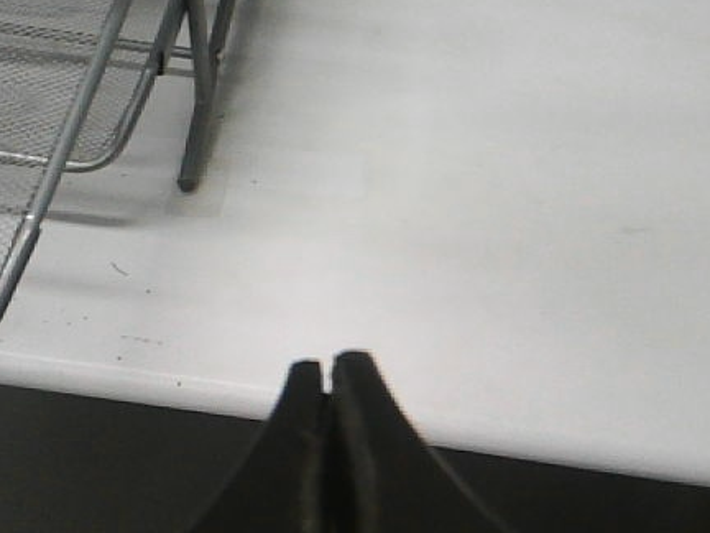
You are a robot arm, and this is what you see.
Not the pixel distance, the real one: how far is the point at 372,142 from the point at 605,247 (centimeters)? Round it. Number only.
14
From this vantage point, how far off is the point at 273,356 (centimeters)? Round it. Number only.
39
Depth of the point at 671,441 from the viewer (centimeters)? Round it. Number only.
38
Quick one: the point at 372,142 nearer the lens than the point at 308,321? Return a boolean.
False
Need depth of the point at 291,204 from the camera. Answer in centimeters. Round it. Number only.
44
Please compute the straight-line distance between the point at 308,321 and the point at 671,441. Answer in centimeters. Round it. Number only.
18
